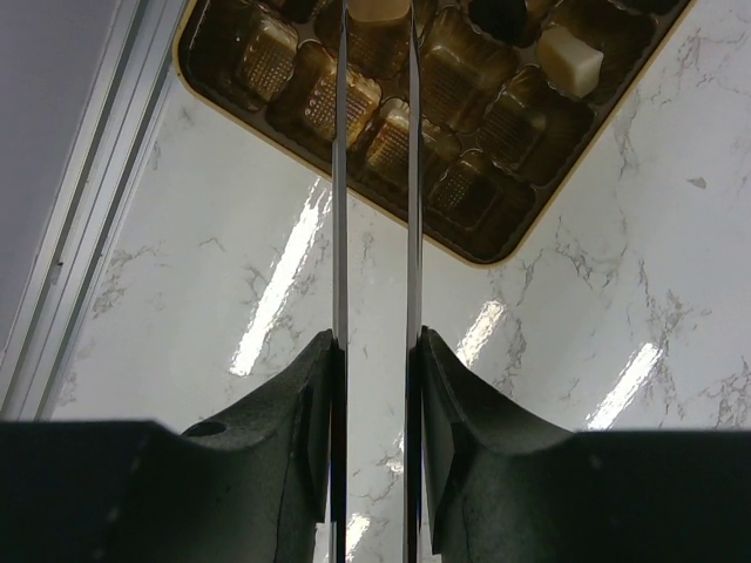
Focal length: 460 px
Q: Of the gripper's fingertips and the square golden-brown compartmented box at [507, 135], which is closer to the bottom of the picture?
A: the gripper's fingertips
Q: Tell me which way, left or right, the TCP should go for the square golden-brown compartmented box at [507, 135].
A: right
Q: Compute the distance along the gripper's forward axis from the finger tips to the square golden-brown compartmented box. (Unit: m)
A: 0.143 m
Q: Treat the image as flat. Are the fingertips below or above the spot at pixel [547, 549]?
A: above
